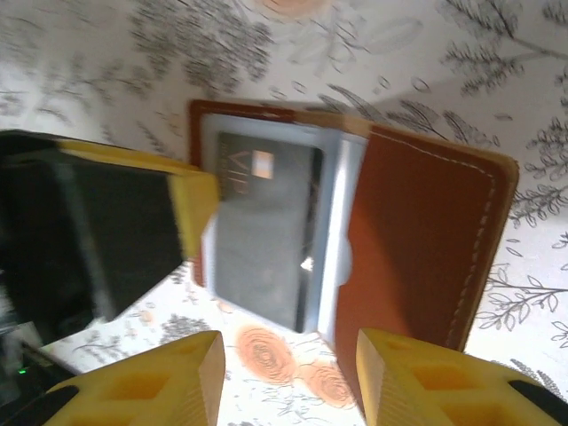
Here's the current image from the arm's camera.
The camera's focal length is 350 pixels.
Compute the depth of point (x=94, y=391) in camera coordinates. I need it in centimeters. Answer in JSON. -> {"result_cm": 6.1}
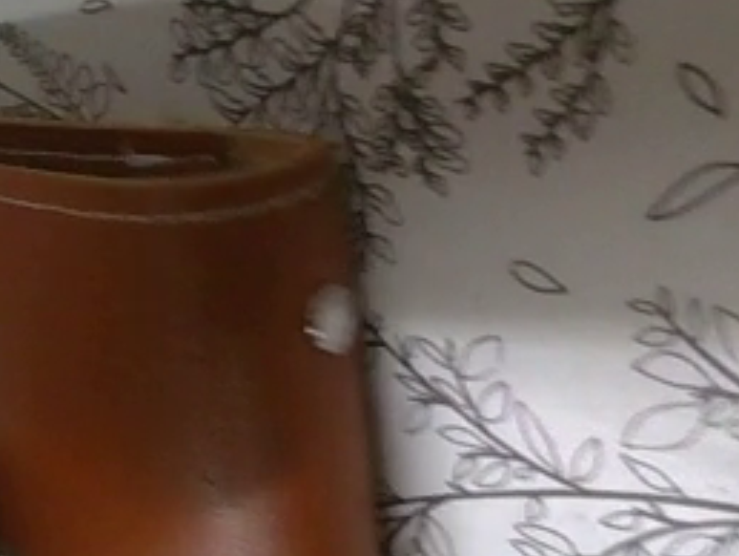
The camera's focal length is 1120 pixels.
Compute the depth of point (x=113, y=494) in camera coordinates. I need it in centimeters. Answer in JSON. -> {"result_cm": 11.7}
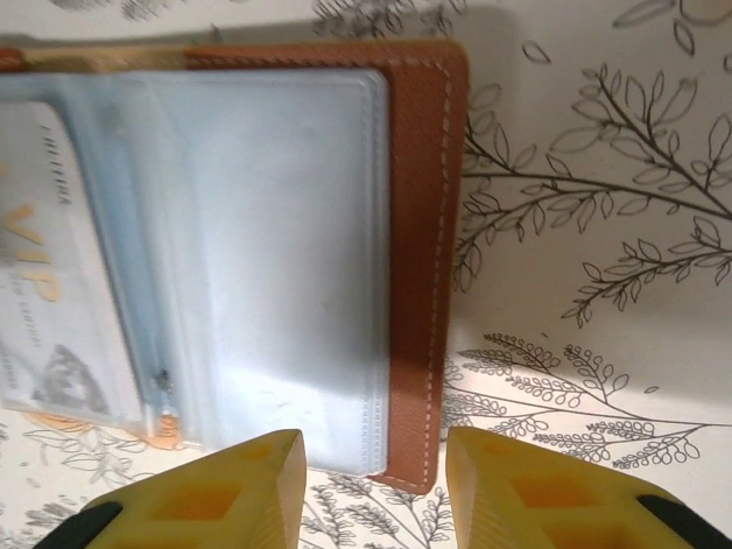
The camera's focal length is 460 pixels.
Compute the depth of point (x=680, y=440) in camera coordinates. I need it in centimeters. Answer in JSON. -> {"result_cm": 10.6}
